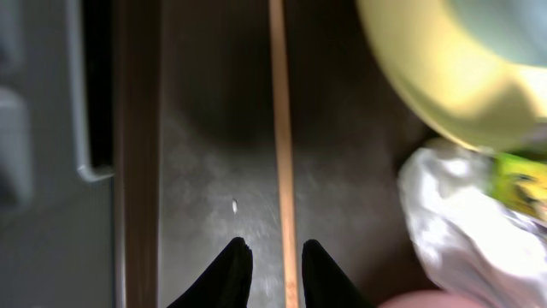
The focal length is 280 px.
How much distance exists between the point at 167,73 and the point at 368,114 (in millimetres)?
100

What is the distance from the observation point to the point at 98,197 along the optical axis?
134 mm

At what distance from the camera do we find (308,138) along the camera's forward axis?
0.458 feet

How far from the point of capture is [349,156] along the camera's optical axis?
142 mm

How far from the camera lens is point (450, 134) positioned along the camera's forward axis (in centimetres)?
12.6

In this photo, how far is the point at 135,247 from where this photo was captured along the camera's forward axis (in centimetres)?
13.9

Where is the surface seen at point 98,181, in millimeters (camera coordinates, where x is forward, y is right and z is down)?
(133, -85, 13)

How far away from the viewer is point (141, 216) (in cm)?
13.7

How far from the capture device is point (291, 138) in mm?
139

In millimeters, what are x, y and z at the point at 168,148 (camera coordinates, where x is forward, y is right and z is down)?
(137, -53, -3)

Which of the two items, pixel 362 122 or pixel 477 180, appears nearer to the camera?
pixel 477 180

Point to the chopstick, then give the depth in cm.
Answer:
(279,128), 13.8 cm

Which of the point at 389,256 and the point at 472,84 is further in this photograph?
the point at 389,256

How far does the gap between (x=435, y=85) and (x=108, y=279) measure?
19.1 centimetres

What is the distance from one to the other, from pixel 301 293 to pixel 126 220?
10.1cm

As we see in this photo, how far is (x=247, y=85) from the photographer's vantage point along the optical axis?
0.133 metres

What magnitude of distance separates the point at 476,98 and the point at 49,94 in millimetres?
198
